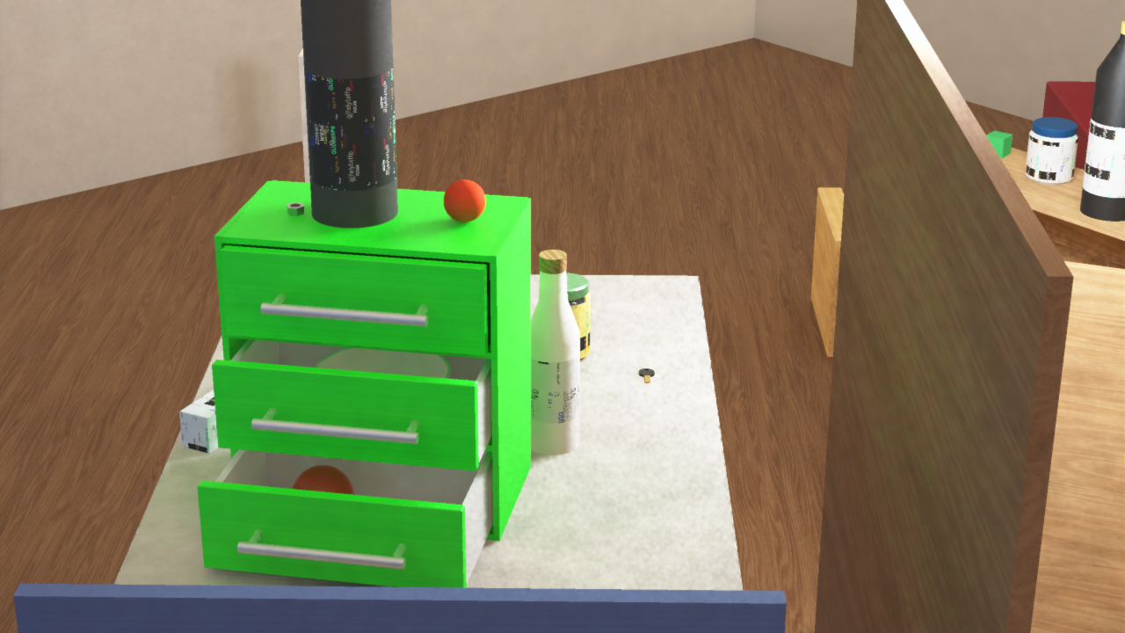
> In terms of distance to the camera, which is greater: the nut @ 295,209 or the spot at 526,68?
The spot at 526,68.
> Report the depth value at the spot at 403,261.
Roughly 183 centimeters.
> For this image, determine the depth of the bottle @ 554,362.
Roughly 208 centimeters.
